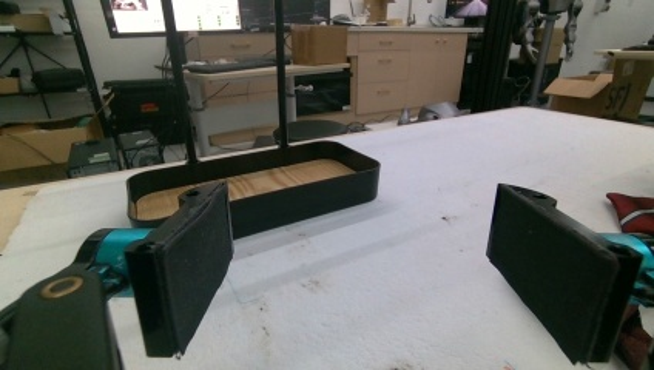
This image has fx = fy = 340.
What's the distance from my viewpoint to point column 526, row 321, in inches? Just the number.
7
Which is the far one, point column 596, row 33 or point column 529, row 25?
point column 596, row 33
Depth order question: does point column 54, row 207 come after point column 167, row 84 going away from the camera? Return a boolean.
False
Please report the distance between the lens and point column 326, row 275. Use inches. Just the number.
8
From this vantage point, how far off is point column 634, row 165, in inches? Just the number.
15
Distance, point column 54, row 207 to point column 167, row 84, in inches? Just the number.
96
